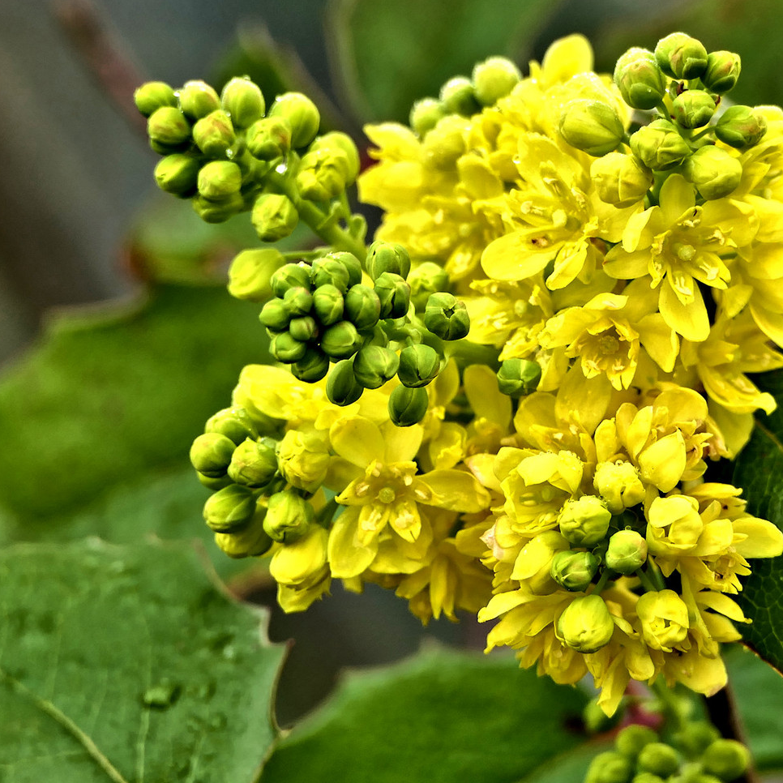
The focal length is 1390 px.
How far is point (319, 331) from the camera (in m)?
0.129
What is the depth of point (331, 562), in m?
0.136
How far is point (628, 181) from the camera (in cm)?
13.0
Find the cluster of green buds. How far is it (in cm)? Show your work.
Location: (253, 159)
Edges: (134, 101), (364, 222)
Span in pixels = sqrt((364 - 134)^2 + (222 - 101)^2) = 260 px
Actual span: about 2.6 cm
Distance from the camera = focal length * actual span / span in pixels = 1390 * 2.6 / 260 = 13.9 cm
